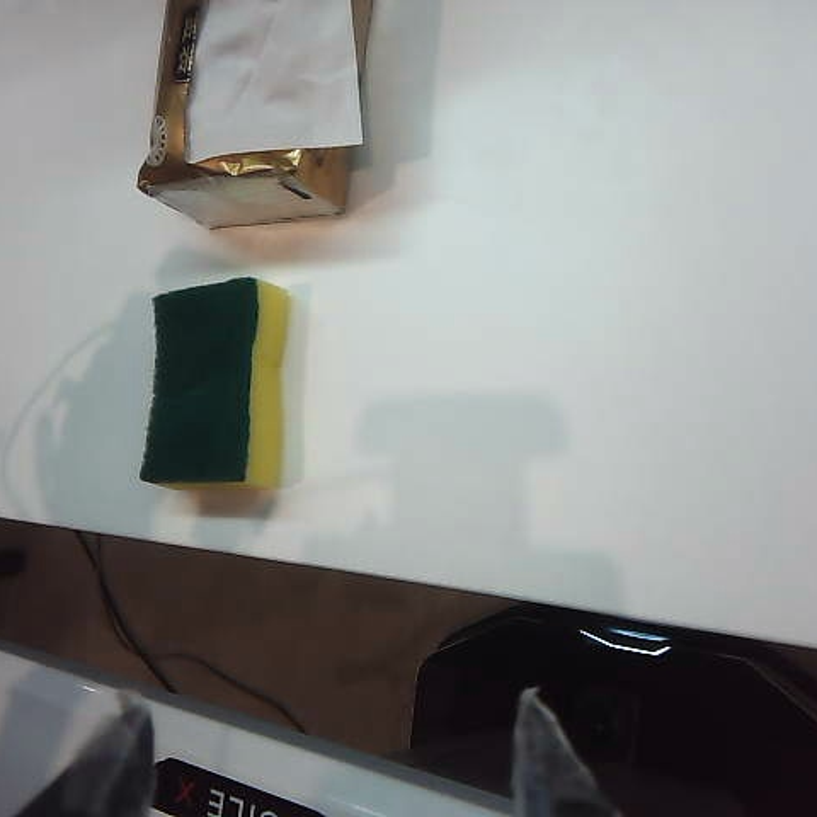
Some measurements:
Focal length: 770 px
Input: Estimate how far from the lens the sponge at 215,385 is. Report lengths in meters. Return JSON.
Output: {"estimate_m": 0.385}
